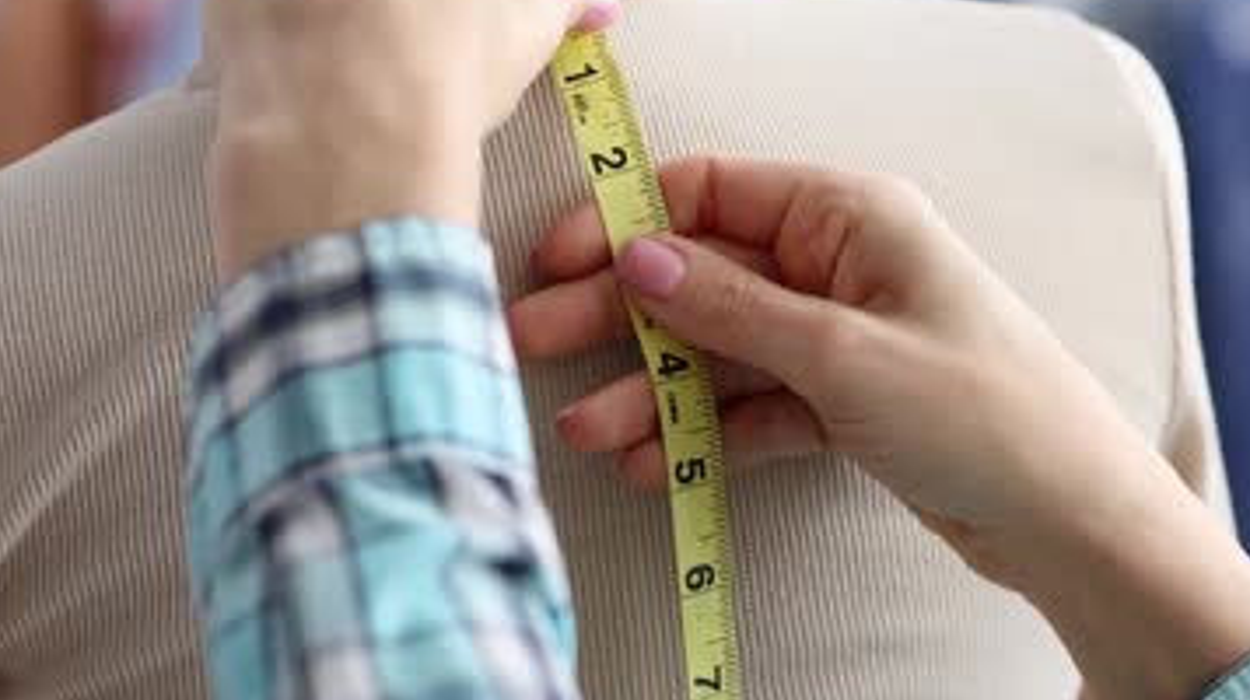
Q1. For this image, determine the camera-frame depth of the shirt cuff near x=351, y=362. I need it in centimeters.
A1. 82.3 cm

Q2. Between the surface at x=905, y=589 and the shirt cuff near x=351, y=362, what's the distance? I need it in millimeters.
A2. 240 mm

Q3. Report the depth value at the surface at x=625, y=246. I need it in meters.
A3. 0.941 m

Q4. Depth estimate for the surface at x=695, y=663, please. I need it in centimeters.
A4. 98.1 cm

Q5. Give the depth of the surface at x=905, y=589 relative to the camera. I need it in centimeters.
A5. 100.8 cm

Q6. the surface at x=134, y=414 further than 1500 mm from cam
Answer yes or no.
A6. no

